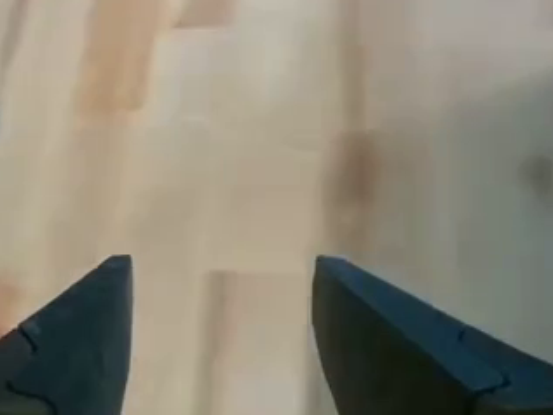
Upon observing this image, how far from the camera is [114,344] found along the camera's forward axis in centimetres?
8.3

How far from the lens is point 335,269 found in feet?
0.341

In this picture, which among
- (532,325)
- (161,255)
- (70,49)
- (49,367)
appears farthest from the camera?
(70,49)

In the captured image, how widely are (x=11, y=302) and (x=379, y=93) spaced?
193 millimetres

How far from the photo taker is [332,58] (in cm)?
27.2

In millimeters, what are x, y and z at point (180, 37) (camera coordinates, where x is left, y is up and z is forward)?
(50, 89, 291)

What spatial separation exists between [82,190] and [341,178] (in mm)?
121

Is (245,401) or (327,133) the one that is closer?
(245,401)

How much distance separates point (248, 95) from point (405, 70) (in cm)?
7.1

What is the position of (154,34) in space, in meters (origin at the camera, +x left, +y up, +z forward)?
(0.065, 0.093, 0.295)

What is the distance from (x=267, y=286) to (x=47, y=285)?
101 mm

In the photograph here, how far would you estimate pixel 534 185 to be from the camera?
23.7cm

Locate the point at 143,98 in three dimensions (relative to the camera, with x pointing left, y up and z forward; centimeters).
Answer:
(6.7, 5.5, 28.0)

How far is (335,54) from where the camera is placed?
0.272 m

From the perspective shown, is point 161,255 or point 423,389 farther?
point 161,255

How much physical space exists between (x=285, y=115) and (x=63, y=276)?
125 mm

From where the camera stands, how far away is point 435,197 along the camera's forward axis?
0.240 meters

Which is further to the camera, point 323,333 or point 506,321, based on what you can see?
point 506,321

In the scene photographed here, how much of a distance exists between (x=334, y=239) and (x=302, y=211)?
18 millimetres

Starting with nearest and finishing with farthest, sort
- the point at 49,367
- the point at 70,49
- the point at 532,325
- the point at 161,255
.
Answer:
1. the point at 49,367
2. the point at 532,325
3. the point at 161,255
4. the point at 70,49

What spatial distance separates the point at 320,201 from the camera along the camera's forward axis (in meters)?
0.246

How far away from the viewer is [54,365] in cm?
6.2

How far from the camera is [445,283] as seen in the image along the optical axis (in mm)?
228
